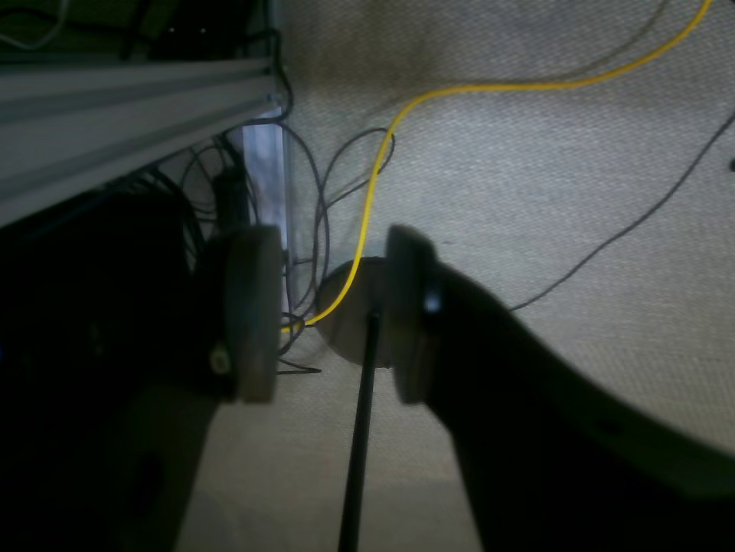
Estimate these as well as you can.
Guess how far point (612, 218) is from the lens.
65.4 cm
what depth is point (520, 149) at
61.2 cm
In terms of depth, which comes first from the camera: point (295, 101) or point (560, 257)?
point (295, 101)
